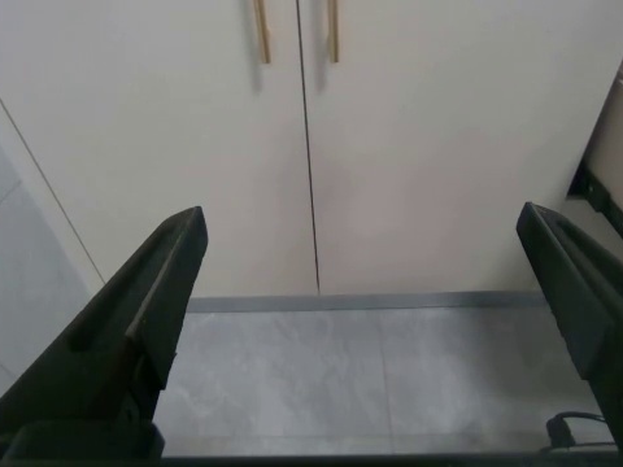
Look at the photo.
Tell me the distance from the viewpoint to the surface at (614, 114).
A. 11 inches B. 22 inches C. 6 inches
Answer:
B.
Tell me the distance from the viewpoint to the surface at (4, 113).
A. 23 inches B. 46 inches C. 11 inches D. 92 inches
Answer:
A.
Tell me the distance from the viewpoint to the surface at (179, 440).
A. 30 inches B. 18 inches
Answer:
A.
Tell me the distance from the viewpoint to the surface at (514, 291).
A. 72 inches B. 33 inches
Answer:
B.
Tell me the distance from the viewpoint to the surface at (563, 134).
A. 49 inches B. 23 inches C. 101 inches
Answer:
B.
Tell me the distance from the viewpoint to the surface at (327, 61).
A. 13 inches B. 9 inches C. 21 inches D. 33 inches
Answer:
C.
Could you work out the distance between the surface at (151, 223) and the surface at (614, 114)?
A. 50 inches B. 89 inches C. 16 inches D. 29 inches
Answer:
D.
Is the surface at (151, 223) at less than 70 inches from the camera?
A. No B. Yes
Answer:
B.
